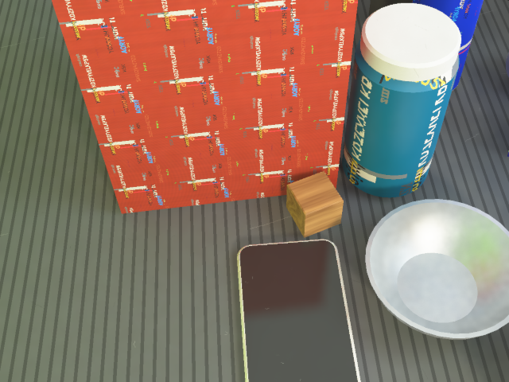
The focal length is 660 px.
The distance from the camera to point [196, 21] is 0.377 metres.
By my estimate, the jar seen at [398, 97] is 0.425 metres from the camera.
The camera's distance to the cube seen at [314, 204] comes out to 0.477 metres.
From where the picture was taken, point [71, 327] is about 0.458 metres away.
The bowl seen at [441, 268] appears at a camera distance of 0.473 metres.
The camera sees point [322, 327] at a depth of 0.444 metres.
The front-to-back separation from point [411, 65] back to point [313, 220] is 0.076 metres.
